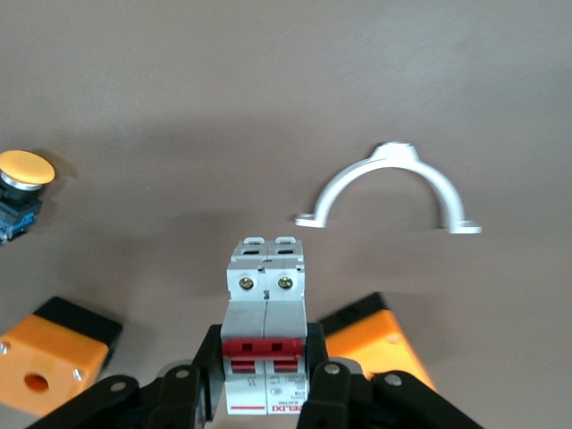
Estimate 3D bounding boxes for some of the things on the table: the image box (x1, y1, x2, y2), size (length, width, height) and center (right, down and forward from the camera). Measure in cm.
1. white plastic arch bracket: [295, 141, 482, 234], [15.6, 7.3, 1.7], [8.9, -2.4, 28.9] cm

